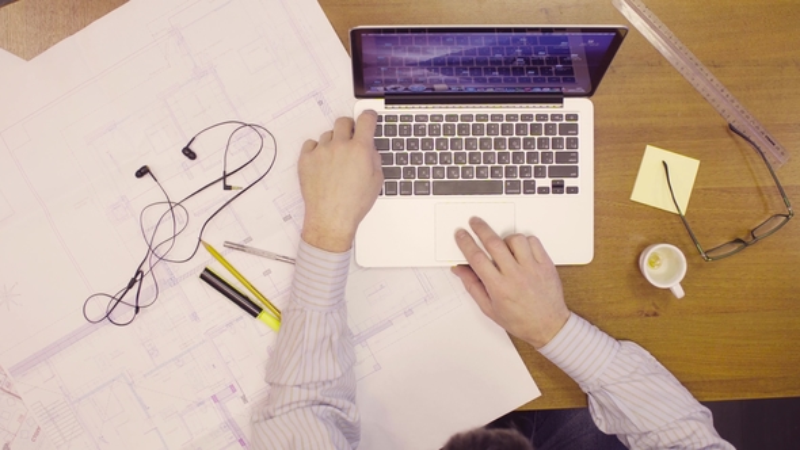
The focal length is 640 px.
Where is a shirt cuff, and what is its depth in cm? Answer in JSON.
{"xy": [581, 350], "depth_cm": 79.8}
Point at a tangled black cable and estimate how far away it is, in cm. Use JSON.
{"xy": [175, 232], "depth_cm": 84.3}
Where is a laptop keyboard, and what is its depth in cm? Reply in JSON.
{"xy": [479, 153], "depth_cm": 82.2}
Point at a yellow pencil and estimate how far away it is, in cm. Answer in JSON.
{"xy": [242, 279], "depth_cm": 83.5}
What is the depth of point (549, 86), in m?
0.813
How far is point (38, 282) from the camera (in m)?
0.835
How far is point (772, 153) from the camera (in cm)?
85.2
